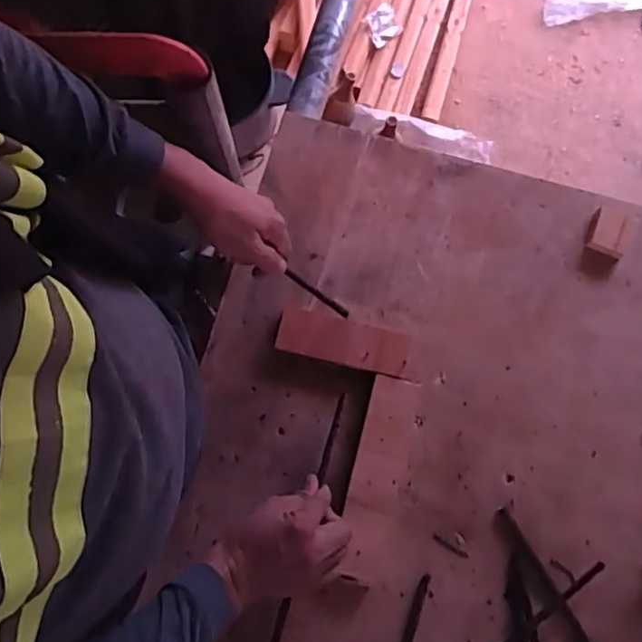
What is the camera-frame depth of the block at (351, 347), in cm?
68.3
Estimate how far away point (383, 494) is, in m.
0.633
